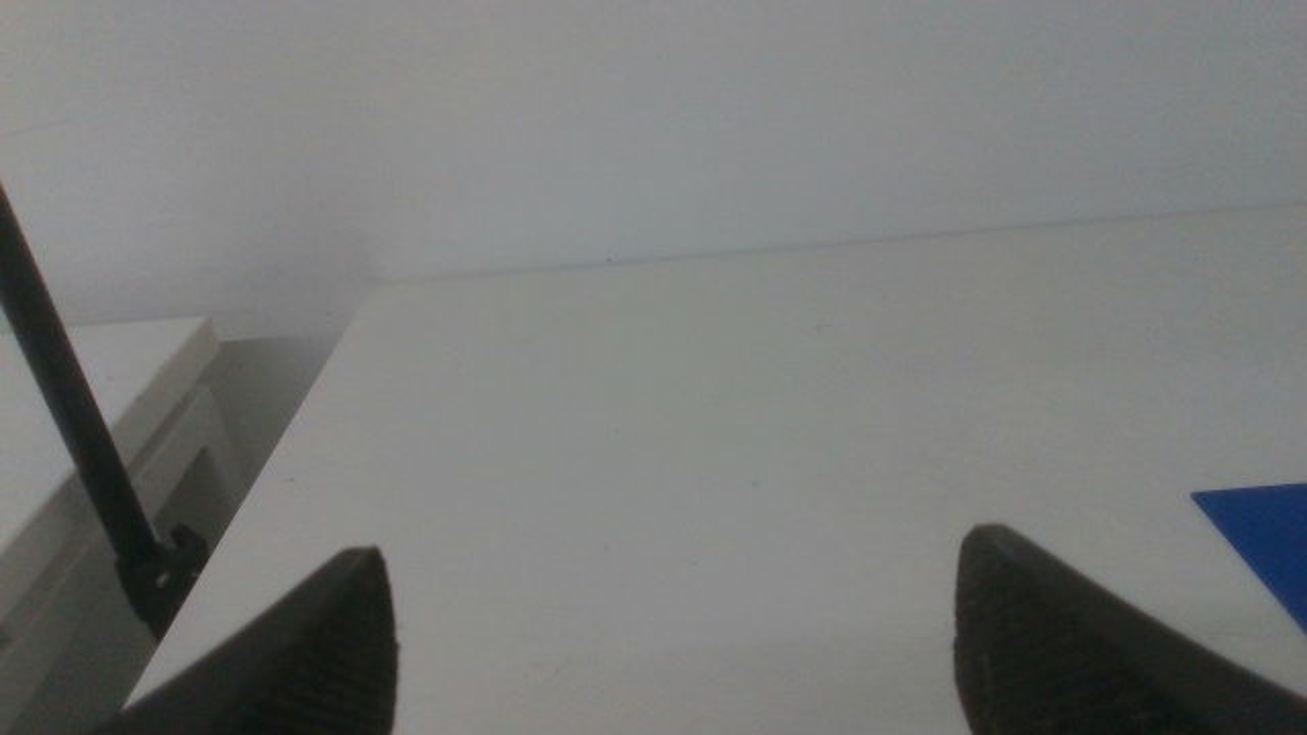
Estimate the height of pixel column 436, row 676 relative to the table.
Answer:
0 millimeters
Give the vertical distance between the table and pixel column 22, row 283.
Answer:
116 millimeters
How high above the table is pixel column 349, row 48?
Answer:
164 millimeters
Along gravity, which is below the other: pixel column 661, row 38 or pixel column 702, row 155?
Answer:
pixel column 702, row 155
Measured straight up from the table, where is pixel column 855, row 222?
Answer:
19 millimeters
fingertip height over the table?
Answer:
161 millimeters
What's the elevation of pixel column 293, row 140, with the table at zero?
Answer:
112 millimeters
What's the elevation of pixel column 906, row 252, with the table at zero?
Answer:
0 millimeters
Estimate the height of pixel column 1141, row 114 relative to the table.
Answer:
70 millimeters
